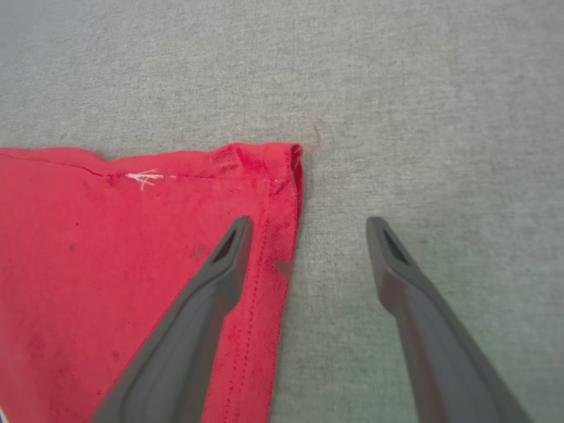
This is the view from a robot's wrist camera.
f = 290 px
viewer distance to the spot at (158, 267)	140 millimetres
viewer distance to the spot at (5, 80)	227 millimetres
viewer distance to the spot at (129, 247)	148 millimetres
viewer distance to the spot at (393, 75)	133 millimetres
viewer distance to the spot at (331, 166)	129 millimetres
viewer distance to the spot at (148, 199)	150 millimetres
